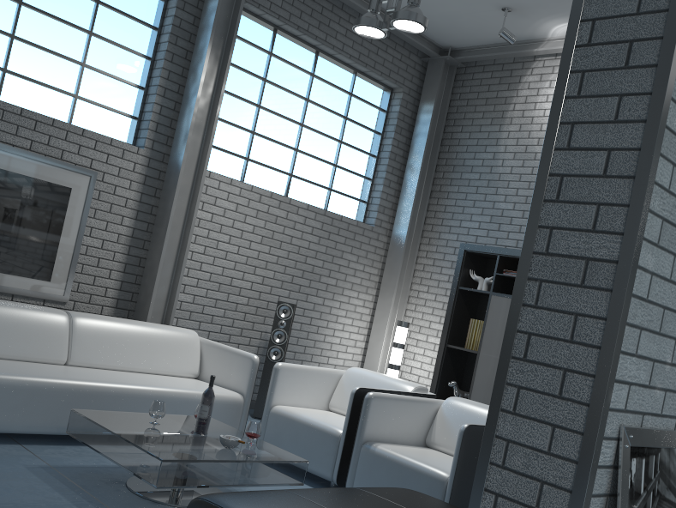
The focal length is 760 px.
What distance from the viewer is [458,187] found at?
26.1 ft

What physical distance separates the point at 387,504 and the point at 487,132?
5.38 meters

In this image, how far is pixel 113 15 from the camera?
19.5ft

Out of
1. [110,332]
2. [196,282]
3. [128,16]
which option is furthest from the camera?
[196,282]

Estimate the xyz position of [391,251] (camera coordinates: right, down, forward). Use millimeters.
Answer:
(557, -22, 7997)

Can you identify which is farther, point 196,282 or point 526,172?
point 526,172

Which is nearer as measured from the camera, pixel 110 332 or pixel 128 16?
pixel 110 332

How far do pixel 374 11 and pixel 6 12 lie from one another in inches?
103

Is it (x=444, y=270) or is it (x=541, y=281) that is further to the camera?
(x=444, y=270)

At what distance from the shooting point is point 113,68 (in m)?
5.98

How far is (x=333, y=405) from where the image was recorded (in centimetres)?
542

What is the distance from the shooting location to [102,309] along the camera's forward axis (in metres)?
5.90

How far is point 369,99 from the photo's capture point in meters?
8.02

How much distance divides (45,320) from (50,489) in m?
1.57

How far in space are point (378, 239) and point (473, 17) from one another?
2383 millimetres

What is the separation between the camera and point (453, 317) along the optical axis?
6.99 meters

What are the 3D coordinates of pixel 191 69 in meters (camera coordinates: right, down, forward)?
(-1.17, -1.48, 6.09)

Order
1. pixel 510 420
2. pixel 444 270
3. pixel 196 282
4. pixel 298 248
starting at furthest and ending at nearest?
1. pixel 444 270
2. pixel 298 248
3. pixel 196 282
4. pixel 510 420

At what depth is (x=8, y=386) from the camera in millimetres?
4047

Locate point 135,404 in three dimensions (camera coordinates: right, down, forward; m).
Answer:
(-1.24, 0.92, 4.61)

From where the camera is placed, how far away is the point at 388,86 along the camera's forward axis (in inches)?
320

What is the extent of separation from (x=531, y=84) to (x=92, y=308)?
4681mm

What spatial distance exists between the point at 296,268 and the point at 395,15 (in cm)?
277
